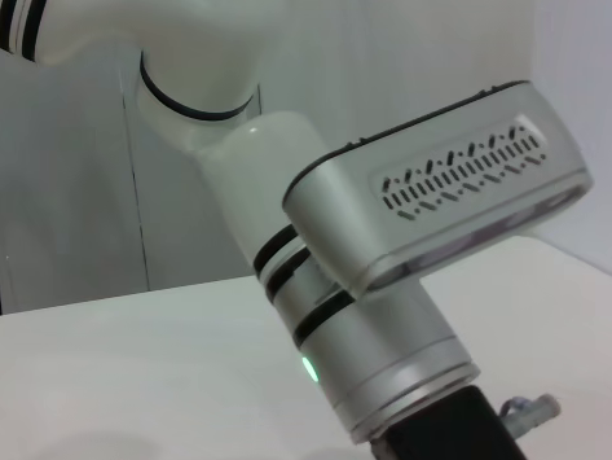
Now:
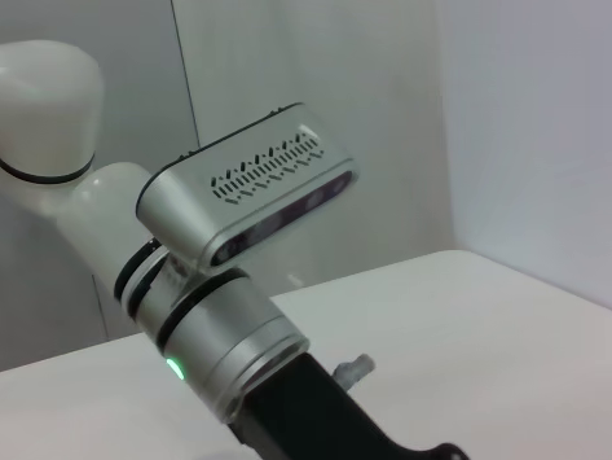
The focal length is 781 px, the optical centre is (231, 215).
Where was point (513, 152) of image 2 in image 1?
[604, 141]
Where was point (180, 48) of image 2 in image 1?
hidden
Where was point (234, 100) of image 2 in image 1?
[302, 64]
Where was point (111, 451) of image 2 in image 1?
[160, 400]
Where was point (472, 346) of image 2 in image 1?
[540, 338]
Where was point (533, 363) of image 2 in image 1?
[605, 362]
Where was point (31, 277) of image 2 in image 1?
[80, 222]
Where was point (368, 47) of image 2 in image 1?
[452, 19]
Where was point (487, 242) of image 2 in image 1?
[562, 233]
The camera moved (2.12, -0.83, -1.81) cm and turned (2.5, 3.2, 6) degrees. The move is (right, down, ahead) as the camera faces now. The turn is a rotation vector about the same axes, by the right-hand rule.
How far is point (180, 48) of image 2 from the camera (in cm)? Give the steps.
Match in image 1: hidden, so can't triangulate
Depth ≈ 206.0 cm
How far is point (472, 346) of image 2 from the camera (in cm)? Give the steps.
Match in image 1: (540, 338)
Lens distortion: small
Without the rotation = (540, 338) rotated by (-2.5, -3.2, -6) degrees = (505, 340)
Parallax in x = 505 - 472 = 33 px
Pixels from centre = 505 - 231 = 274 px
Depth = (focal length × move right - pixels from centre × move ahead) / parallax = (781 × 2.12 - 274 × (-1.81)) / 33 = (1655.72 - (-495.94)) / 33 = 2151.66 / 33 = 65.2 cm
